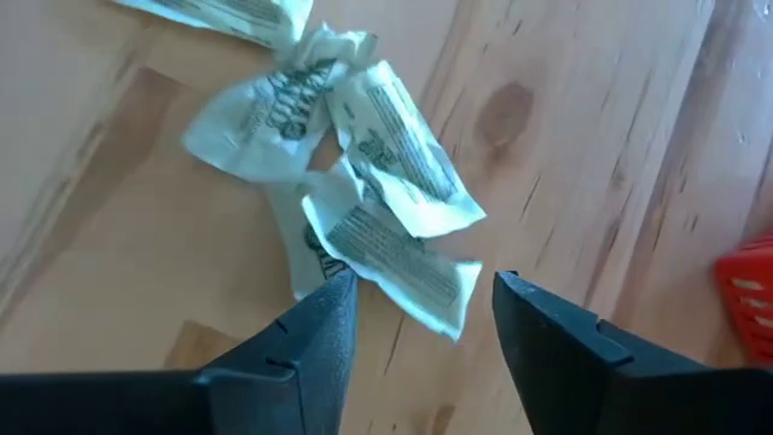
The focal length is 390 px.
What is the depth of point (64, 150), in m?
0.110
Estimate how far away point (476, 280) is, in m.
0.132
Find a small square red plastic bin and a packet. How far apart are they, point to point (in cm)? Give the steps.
Small square red plastic bin: pixel (744, 266), depth: about 13.7 cm
Packet: pixel (395, 152), depth: about 12.4 cm
Difference across the image: about 12.9 cm
Depth difference = 13.7 - 12.4 = 1.3 cm
Distance = sqrt(difference across the image^2 + depth difference^2) = sqrt(12.9^2 + 1.3^2) = 13.0 cm
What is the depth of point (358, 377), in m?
0.122
